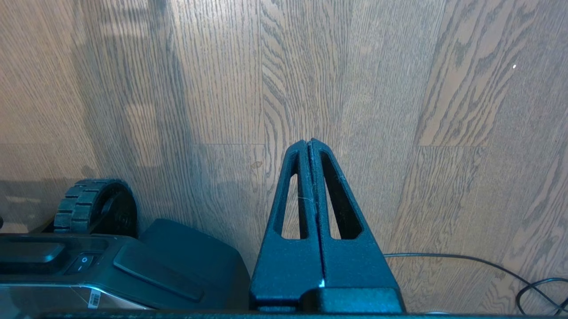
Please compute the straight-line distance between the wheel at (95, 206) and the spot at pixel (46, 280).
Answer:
0.14 m
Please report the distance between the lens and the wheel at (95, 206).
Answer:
0.43 m
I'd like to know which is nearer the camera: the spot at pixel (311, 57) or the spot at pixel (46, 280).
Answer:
the spot at pixel (46, 280)
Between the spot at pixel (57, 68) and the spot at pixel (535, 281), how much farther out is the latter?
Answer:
0.19 m
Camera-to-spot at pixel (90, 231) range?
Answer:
0.42 m
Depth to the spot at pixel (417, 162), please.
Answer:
0.48 m
